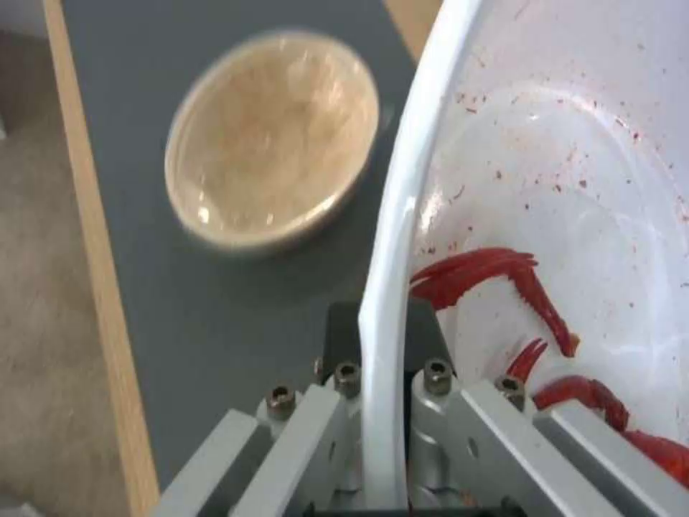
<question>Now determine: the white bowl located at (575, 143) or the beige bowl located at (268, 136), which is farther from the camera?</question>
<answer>The beige bowl.</answer>
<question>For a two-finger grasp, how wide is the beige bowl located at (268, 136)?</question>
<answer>About 15.6 cm.</answer>
